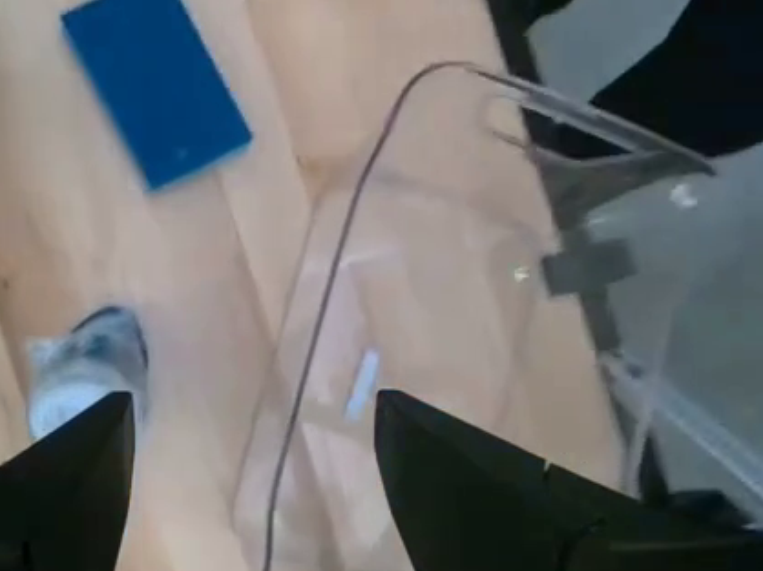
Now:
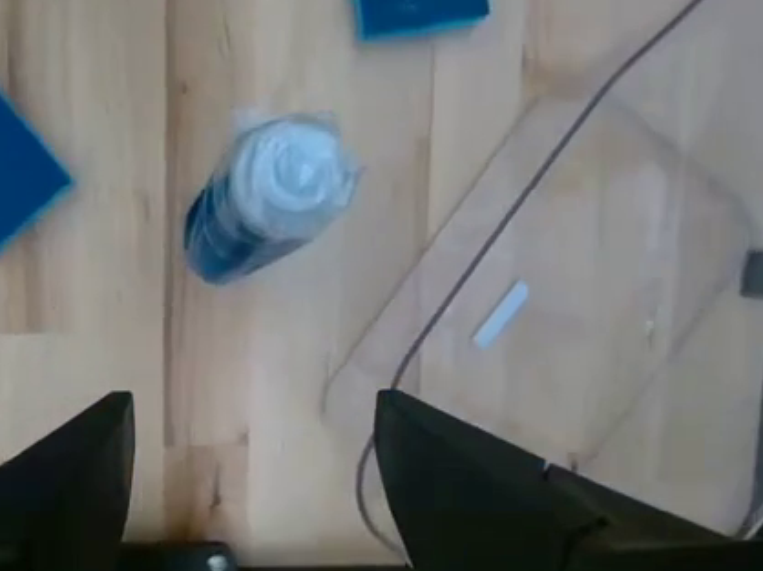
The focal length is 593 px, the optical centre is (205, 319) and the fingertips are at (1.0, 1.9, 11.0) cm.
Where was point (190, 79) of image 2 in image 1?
[9, 274]
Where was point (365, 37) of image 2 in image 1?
[155, 189]
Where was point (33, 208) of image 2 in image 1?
out of view
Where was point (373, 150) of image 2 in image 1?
[197, 281]
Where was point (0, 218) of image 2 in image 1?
out of view
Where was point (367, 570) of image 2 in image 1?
out of view
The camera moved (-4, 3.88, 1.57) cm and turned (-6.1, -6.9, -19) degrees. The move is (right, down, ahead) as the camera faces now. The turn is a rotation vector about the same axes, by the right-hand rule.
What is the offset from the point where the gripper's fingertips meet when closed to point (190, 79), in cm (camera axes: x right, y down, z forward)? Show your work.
Same point in image 1: (9, 274)
Lens distortion: small
Corrected for the turn = (9, 274) rotated by (6.1, 6.9, 19) degrees = (116, 164)
Disparity in y = 164 - 79 = 85 px
Pixels from centre = 164 - 319 = -155 px
Depth = (focal length * move down - pixels from centre * move ahead) / disparity = (593 * 3.88 - (-155) * 1.57) / 85 = (2300.84 - (-243.35)) / 85 = 2544.19 / 85 = 29.9 cm
Right of the camera = (x - centre x) * depth / focal length = (190 - 205) * 29.9 / 593 = -0.8 cm
Down from the camera = (y - centre y) * depth / focal length = (79 - 319) * 29.9 / 593 = -12.1 cm
Offset = (right, down, depth) - fingertips = (-0.8, -12.1, 29.9) - (1.0, 1.9, 11.0) = (-1.8, -14.0, 18.9) cm
Between the fingers? no
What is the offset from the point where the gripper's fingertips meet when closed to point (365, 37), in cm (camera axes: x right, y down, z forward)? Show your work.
Same point in image 1: (155, 189)
Lens distortion: small
Corrected for the turn = (155, 189) rotated by (6.1, 6.9, 19) degrees = (282, 124)
Disparity in y = 124 - 37 = 87 px
Pixels from centre = 124 - 319 = -195 px
Depth = (focal length * move down - pixels from centre * move ahead) / disparity = (593 * 3.88 - (-195) * 1.57) / 87 = (2300.84 - (-306.15)) / 87 = 2606.99 / 87 = 30.0 cm
Right of the camera: about 8.2 cm
Down from the camera: about -14.4 cm
Offset = (right, down, depth) - fingertips = (8.2, -14.4, 30.0) - (1.0, 1.9, 11.0) = (7.2, -16.3, 19.0) cm
Between the fingers? no
